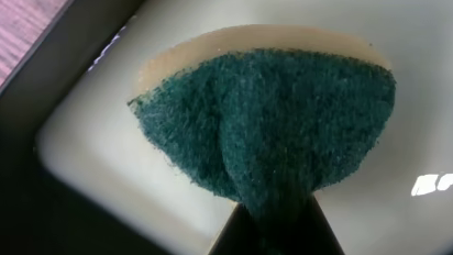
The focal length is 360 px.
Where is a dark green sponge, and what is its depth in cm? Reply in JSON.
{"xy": [265, 120], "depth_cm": 7.7}
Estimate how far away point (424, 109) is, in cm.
14.1
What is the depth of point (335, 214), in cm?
15.8
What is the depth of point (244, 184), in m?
0.079
